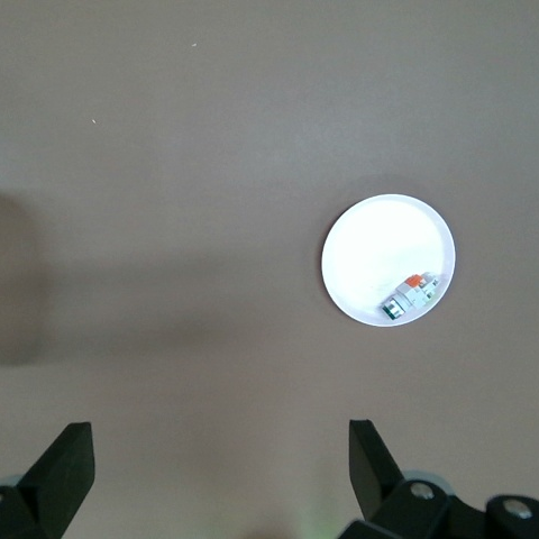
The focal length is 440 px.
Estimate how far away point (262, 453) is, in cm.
66.8
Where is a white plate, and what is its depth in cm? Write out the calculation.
Pixel: (390, 238)
Edges: (322, 260), (455, 260)
Apparent size = 455 - 322 = 133 px
Physical size ≈ 18.6 cm
Distance from the camera = focal length * physical size / apparent size = 440 * 18.6 / 133 = 61.5 cm
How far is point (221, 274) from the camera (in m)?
0.620
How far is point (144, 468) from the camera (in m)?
0.672
